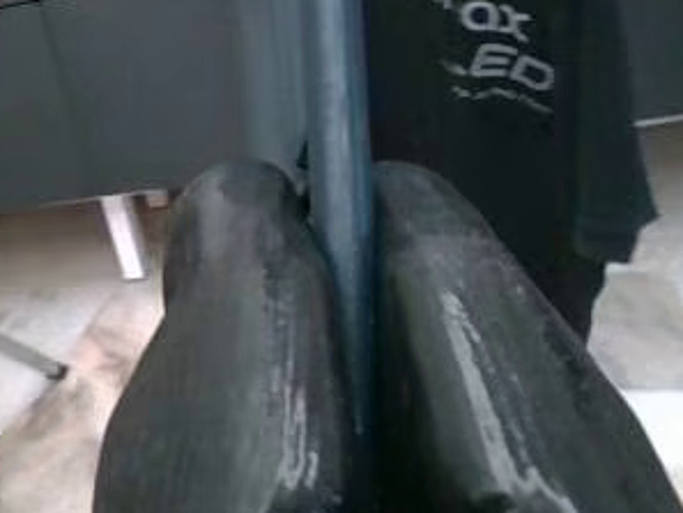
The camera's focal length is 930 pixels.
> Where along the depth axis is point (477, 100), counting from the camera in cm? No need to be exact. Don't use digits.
Seventy-nine centimetres
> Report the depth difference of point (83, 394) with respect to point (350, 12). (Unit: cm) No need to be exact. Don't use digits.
One hundred twenty-five centimetres
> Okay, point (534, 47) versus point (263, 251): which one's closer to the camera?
Point (263, 251)
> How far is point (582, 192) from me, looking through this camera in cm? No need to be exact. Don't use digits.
Seventy-five centimetres
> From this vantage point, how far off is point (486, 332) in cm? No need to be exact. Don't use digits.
Seven centimetres
